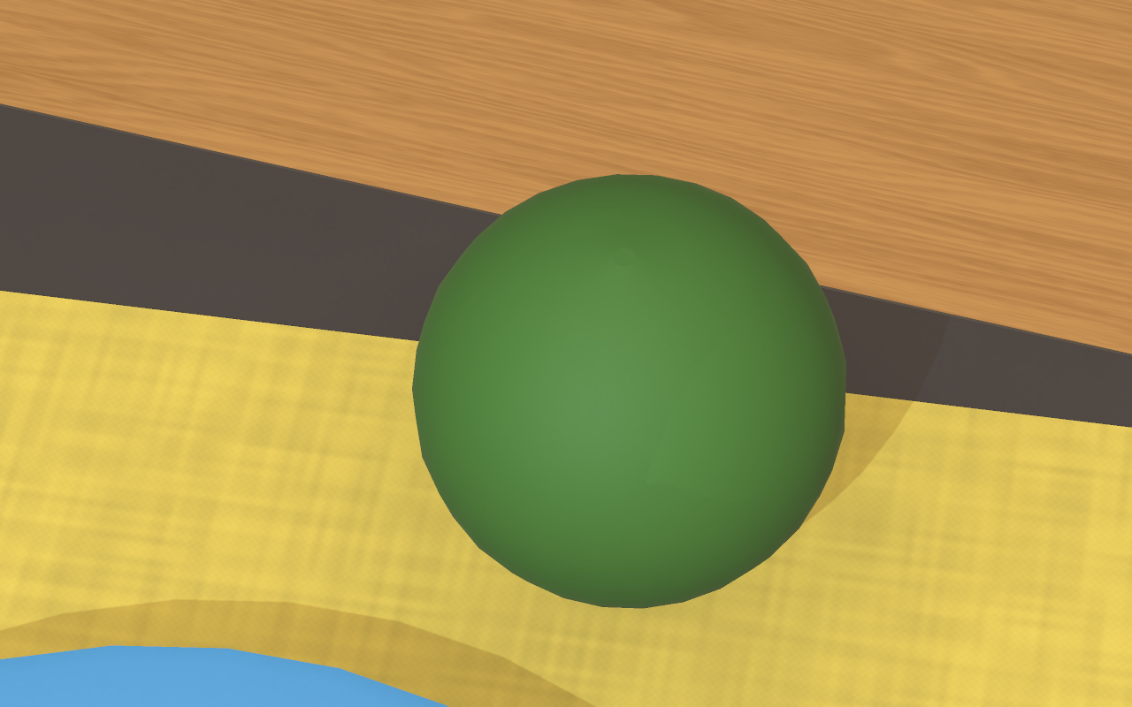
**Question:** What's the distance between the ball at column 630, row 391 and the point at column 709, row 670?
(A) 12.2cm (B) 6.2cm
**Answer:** (B) 6.2cm

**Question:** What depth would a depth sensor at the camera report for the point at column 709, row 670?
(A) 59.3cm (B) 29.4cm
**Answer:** (A) 59.3cm

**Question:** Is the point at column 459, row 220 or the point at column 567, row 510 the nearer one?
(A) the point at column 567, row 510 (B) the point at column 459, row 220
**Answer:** (A) the point at column 567, row 510

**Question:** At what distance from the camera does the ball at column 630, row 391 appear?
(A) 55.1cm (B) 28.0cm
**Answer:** (A) 55.1cm

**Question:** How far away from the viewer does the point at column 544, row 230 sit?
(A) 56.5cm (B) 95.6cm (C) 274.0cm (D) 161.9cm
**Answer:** (A) 56.5cm

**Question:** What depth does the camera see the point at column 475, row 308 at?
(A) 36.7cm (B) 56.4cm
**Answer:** (B) 56.4cm

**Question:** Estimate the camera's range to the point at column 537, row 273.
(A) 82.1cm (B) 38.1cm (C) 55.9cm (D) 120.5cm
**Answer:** (C) 55.9cm

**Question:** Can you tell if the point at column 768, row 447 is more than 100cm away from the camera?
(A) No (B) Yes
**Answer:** (A) No

